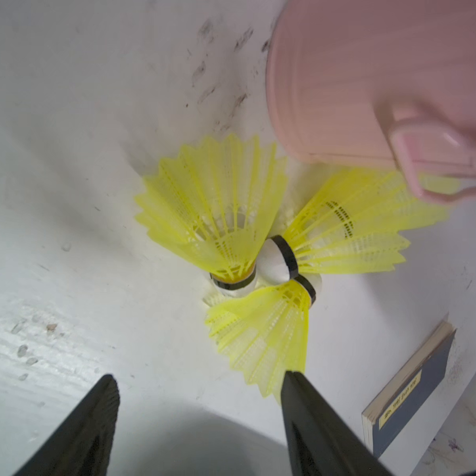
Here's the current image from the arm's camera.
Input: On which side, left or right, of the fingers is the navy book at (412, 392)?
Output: Right
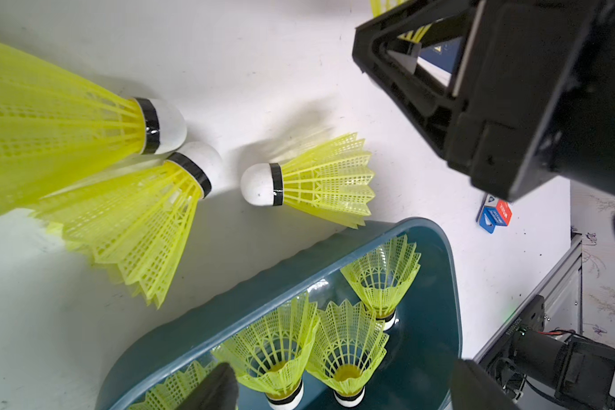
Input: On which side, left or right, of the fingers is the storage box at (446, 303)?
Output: Right
